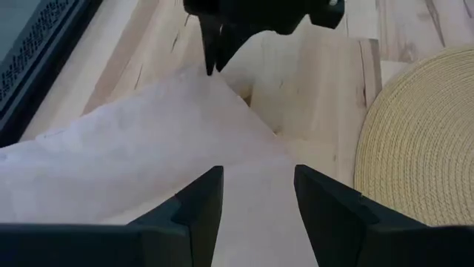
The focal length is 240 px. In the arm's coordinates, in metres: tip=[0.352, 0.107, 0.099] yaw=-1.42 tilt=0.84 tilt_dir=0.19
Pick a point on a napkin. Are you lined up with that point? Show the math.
Napkin: pixel (148, 148)
Where the gripper would land if it went straight down: (257, 215)
Error right in the image ~ -0.102 m
Error up in the image ~ 0.063 m
Image right, in the arm's axes = (cos(yaw), sin(yaw)) = (cos(-1.42), sin(-1.42)) = (0.150, -0.989)
Image up, in the arm's axes = (-sin(yaw), cos(yaw)) = (0.989, 0.150)
Move = error right * image right + error up * image up = -0.102 * (0.150, -0.989) + 0.063 * (0.989, 0.150) = (0.047, 0.110) m
Goal = tip + move = (0.352, 0.107) + (0.047, 0.110) = (0.399, 0.217) m
Distance to move = sqrt(0.047**2 + 0.110**2) = 0.120 m
Lined up (within 0.02 m)? 0.120 >= 0.02, so no
